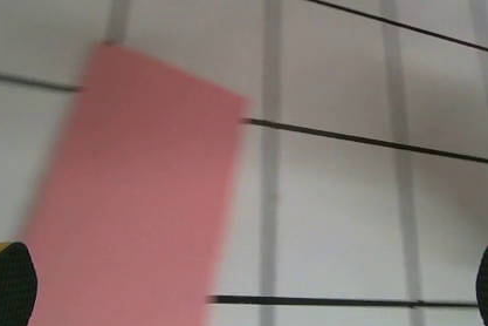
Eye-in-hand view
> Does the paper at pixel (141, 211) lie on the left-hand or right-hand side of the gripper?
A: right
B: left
B
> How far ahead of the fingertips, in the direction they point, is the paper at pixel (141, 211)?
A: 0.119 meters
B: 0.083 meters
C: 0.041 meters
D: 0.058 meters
A
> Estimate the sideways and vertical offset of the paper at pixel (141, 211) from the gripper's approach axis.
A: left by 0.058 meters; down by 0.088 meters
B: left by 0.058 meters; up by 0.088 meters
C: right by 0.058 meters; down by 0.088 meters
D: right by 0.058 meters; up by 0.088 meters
A
